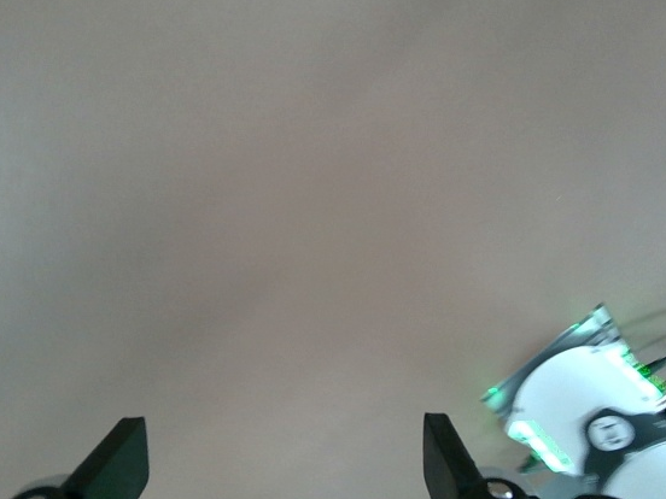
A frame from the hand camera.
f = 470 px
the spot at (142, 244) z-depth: 39.8 cm
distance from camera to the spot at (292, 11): 35.1 cm
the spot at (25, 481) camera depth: 46.8 cm
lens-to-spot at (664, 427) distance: 52.3 cm
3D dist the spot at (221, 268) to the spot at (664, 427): 50.8 cm
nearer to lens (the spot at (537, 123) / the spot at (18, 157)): the spot at (18, 157)
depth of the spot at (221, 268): 42.8 cm
